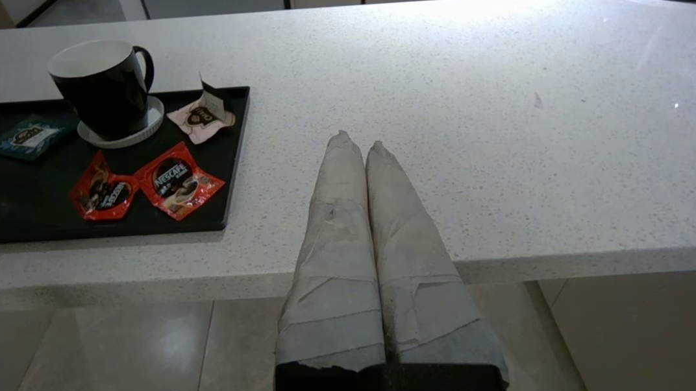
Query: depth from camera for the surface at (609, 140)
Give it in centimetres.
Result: 45.4 cm
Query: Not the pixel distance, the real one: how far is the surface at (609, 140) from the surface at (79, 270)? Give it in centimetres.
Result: 53.3 cm
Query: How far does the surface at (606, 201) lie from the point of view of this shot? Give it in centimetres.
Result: 39.4 cm
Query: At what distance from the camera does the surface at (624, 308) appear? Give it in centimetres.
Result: 89.0 cm
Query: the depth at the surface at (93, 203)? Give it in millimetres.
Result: 383 mm
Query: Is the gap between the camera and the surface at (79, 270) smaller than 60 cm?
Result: yep
